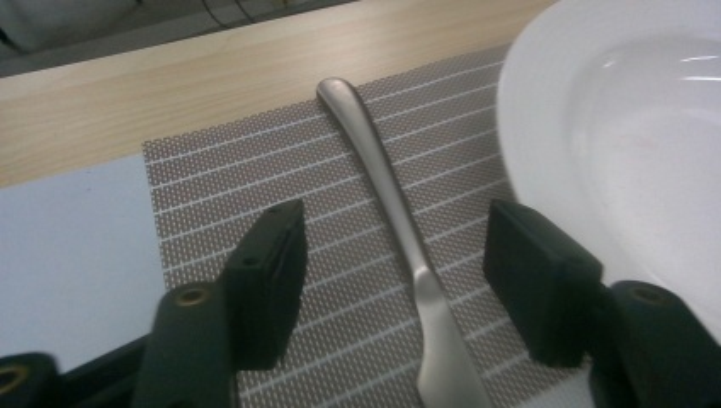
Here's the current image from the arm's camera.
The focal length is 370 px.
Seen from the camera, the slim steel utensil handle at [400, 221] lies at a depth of 14.5 centimetres.
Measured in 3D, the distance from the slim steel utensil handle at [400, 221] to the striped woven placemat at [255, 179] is 6.2 centimetres.
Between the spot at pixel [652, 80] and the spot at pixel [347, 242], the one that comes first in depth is the spot at pixel [347, 242].
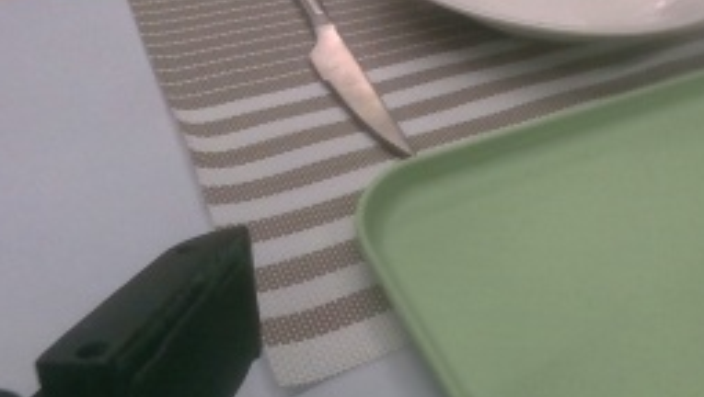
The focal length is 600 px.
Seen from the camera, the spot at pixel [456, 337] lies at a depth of 18.1 centimetres.
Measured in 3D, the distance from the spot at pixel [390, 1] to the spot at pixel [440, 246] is 19.5 centimetres.
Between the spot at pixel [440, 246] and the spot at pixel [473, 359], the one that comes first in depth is the spot at pixel [473, 359].
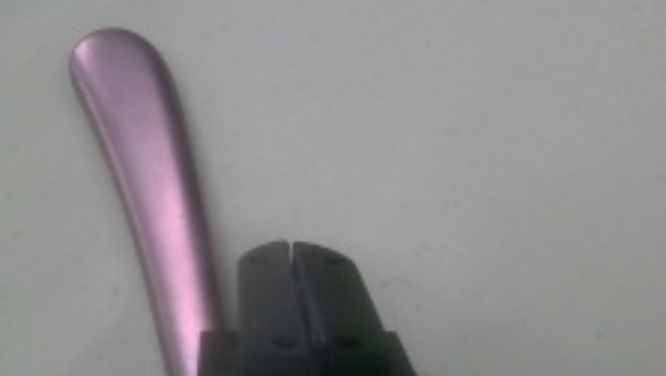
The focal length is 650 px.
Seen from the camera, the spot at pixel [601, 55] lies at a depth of 15.1 centimetres.
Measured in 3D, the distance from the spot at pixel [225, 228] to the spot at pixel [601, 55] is 8.9 centimetres.
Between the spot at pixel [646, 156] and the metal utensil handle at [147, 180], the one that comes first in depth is the metal utensil handle at [147, 180].
